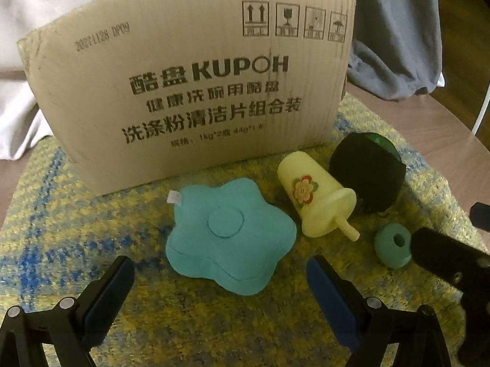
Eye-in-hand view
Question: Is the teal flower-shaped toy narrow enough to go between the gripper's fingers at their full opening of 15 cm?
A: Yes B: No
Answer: A: Yes

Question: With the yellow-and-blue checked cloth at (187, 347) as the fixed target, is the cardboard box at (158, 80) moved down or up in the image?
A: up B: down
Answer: B: down

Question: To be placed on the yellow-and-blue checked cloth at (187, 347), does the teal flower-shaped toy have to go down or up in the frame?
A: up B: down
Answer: B: down

